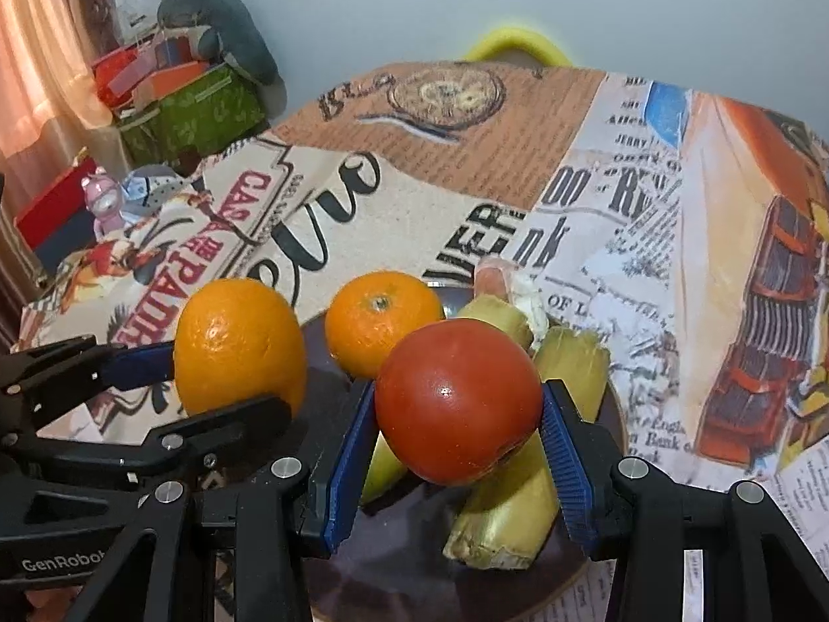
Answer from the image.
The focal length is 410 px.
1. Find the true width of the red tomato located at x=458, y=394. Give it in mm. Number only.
45
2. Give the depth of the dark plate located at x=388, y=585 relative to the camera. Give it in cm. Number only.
13.8
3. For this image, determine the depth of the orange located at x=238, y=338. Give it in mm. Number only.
131
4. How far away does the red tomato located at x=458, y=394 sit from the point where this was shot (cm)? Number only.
9.8
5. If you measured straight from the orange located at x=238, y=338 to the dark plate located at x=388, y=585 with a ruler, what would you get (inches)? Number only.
4.7
